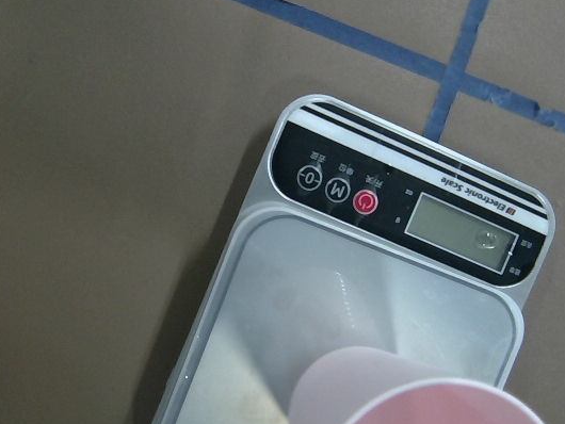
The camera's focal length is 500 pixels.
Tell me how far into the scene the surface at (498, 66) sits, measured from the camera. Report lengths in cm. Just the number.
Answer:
26.0
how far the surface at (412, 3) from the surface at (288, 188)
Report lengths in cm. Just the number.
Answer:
11.4
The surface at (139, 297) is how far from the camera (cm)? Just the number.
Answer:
24.6
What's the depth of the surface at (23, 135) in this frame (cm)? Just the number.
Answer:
23.4
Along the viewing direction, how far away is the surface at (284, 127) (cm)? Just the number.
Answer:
23.2
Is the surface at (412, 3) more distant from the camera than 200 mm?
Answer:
Yes.
